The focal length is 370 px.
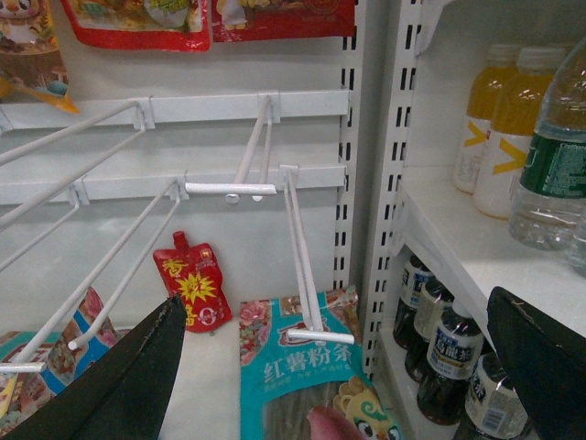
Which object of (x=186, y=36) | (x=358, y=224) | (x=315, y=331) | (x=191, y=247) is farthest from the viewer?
(x=358, y=224)

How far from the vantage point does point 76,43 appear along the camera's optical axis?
412mm

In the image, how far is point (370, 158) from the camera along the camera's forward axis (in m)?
0.56

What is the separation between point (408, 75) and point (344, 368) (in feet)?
1.30

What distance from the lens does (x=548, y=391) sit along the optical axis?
0.264 ft

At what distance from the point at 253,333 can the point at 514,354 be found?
0.54 m

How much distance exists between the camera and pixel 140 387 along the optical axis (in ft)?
0.25

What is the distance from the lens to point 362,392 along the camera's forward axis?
46.5 cm

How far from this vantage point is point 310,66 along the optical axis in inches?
18.00

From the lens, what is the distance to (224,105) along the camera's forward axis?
0.44 m

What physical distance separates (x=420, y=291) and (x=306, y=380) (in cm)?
22.9

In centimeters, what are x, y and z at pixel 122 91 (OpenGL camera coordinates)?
(-21.7, 16.9, -44.1)

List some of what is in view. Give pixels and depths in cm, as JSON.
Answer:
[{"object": "teal noodle packet", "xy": [302, 376], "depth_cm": 48.8}]

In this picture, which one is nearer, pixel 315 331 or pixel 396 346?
pixel 315 331

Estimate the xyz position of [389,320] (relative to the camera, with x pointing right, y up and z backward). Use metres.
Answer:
(0.165, -0.168, -0.690)

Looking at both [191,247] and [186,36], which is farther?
[191,247]

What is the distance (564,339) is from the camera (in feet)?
0.25

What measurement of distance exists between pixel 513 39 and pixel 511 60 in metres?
0.08
